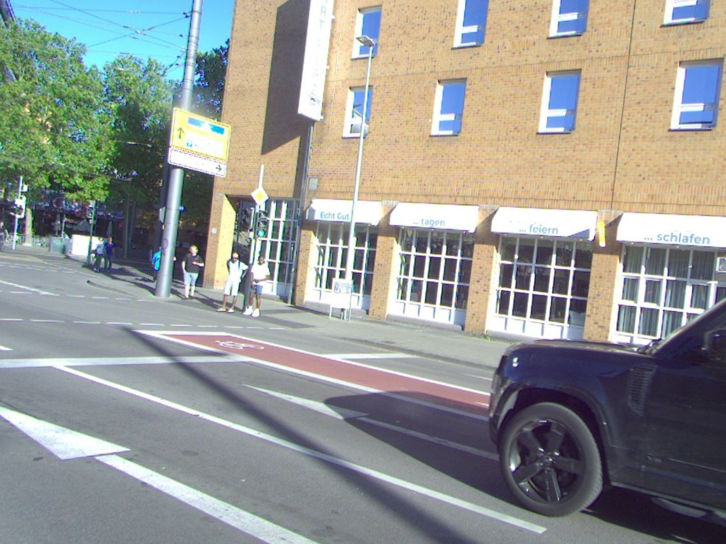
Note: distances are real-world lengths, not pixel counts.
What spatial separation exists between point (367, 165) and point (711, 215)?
38.1 feet

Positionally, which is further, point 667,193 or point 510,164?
point 510,164

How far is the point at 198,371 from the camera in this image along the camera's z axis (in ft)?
29.6

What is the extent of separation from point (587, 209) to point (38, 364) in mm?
13660

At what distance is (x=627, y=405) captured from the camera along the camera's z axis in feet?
13.4

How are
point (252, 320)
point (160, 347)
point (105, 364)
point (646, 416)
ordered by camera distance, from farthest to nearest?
point (252, 320), point (160, 347), point (105, 364), point (646, 416)

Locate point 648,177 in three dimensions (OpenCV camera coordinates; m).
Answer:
(7.63, -2.46, 15.97)

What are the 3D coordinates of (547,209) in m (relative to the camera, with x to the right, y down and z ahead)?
(5.38, -1.79, 17.80)

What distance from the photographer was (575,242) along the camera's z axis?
1738 centimetres

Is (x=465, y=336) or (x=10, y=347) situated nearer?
(x=10, y=347)

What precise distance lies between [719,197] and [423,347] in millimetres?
8333

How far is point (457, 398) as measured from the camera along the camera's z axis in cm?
922

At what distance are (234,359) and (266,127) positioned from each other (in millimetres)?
16910

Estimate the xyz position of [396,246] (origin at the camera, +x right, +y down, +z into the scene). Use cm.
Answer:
(117, -84, 2143)

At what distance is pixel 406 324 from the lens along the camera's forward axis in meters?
20.7

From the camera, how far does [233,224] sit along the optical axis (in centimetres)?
2778

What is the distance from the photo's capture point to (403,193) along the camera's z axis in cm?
2124

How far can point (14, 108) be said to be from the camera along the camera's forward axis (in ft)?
215

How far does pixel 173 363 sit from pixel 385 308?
12277 mm

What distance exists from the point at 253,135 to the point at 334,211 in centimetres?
605

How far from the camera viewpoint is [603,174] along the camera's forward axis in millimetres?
16780

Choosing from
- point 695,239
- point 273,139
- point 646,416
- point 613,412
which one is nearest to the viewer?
point 646,416

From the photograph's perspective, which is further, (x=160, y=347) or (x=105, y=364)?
(x=160, y=347)
